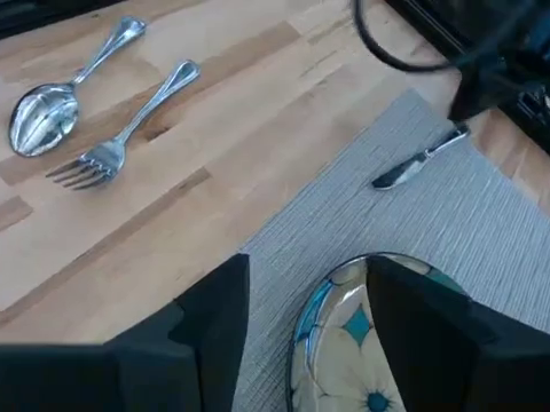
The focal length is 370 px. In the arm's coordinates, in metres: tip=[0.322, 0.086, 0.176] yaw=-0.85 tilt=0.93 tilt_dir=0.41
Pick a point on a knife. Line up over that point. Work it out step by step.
Knife: pixel (422, 159)
Going straight down, the gripper lands at: (197, 358)
Gap right in the picture ≈ 0.241 m
Gap up in the picture ≈ 0.232 m
Picture right, in the arm's axes = (cos(yaw), sin(yaw)) = (cos(-0.85), sin(-0.85)) = (0.660, -0.751)
Picture up, in the arm's axes = (-sin(yaw), cos(yaw)) = (0.751, 0.660)
Move = gap right × picture right + gap up × picture up = 0.241 × (0.660, -0.751) + 0.232 × (0.751, 0.660) = (0.333, -0.028) m
Goal = tip + move = (0.322, 0.086) + (0.333, -0.028) = (0.655, 0.058) m
Distance to move = √(0.333² + (-0.028)²) = 0.334 m
Lined up before moving (within 0.02 m)? 0.334 ≥ 0.02, so no
